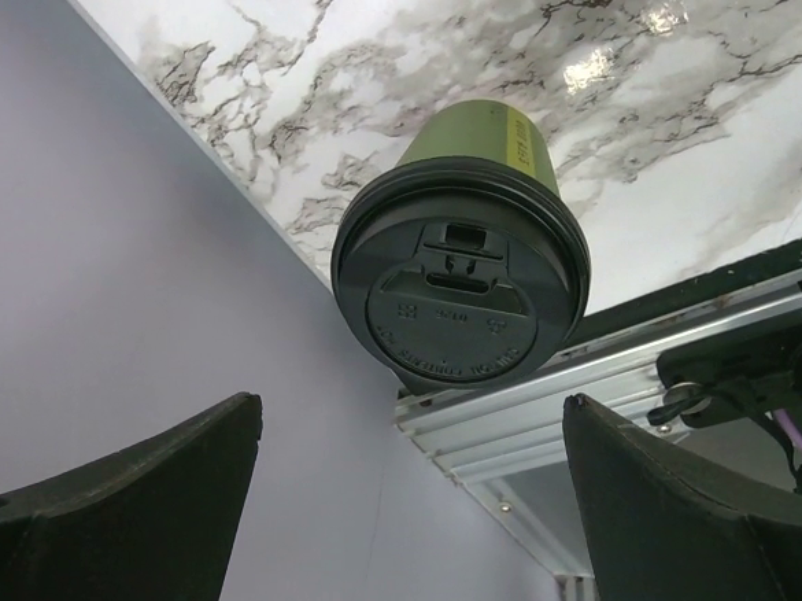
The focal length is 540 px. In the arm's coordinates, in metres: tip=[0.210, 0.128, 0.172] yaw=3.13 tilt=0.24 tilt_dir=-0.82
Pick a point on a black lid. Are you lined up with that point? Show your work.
Black lid: pixel (462, 260)
Where the gripper would land: (435, 312)
Offset right in the image ≈ 0.009 m
Offset up in the image ≈ 0.022 m
Image right, in the arm's axes = (cos(yaw), sin(yaw)) = (cos(3.13), sin(3.13)) = (-1.000, 0.012)
Image up, in the arm's axes = (-sin(yaw), cos(yaw)) = (-0.012, -1.000)
Move = offset right × image right + offset up × image up = 0.009 × (-1.000, 0.012) + 0.022 × (-0.012, -1.000) = (-0.009, -0.022) m
Goal = tip + move = (0.210, 0.128) + (-0.009, -0.022) = (0.201, 0.106) m
Length of the move = √((-0.009)² + (-0.022)²) = 0.024 m
Lined up (within 0.02 m)? 0.024 ≥ 0.02, so no
